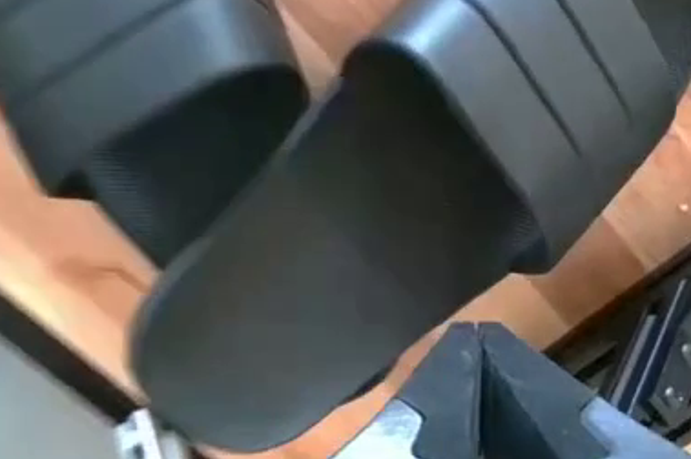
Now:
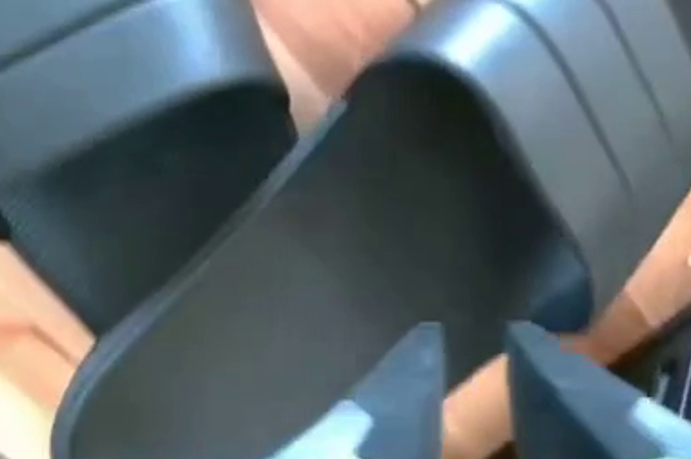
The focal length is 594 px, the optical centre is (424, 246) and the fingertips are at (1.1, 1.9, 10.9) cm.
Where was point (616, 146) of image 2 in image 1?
[566, 117]
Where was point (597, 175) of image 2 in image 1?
[549, 144]
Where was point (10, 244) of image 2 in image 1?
[96, 203]
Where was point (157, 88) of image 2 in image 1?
[190, 77]
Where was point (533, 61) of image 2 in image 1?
[485, 48]
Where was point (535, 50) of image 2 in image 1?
[487, 38]
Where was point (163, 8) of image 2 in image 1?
[190, 12]
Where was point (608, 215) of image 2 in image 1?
[561, 180]
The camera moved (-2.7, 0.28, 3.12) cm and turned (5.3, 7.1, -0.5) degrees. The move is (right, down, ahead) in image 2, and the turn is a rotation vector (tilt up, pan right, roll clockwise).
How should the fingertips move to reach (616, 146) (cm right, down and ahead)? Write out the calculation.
In image 1: (566, 117)
Lens distortion: small
With the camera's turn undone = (566, 117) rotated by (-5.3, -7.1, 0.5) degrees = (489, 177)
Parallax in x = 489 − 616 = -127 px
Pixels from centre = 489 − 424 = 65 px
Depth = (focal length × move right − pixels from centre × move ahead) ÷ parallax = (594 × (-2.7) − 65 × 3.12) ÷ (-127) = (-1603.8 − 202.8) ÷ (-127) = -1806.6 ÷ (-127) = 14.2 cm
Right of the camera = (x − centre x) × depth ÷ focal length = (616 − 424) × 14.2 ÷ 594 = 4.6 cm
Down from the camera = (y − centre y) × depth ÷ focal length = (146 − 246) × 14.2 ÷ 594 = -2.4 cm
Offset = (right, down, depth) − fingertips = (4.6, -2.4, 14.2) − (1.1, 1.9, 10.9) = (3.5, -4.3, 3.3) cm
If I closed now, would that point be between the fingertips? no
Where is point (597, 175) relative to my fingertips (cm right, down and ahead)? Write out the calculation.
In image 1: (549, 144)
Lens distortion: small
With the camera's turn undone = (549, 144) rotated by (-5.3, -7.1, 0.5) degrees = (473, 202)
Parallax in x = 473 − 597 = -124 px
Pixels from centre = 473 − 424 = 49 px
Depth = (focal length × move right − pixels from centre × move ahead) ÷ parallax = (594 × (-2.7) − 49 × 3.12) ÷ (-124) = (-1603.8 − 152.88) ÷ (-124) = -1756.68 ÷ (-124) = 14.2 cm
Right of the camera = (x − centre x) × depth ÷ focal length = (597 − 424) × 14.2 ÷ 594 = 4.1 cm
Down from the camera = (y − centre y) × depth ÷ focal length = (175 − 246) × 14.2 ÷ 594 = -1.7 cm
Offset = (right, down, depth) − fingertips = (4.1, -1.7, 14.2) − (1.1, 1.9, 10.9) = (3.0, -3.6, 3.3) cm
If I closed now, would that point be between the fingertips? no
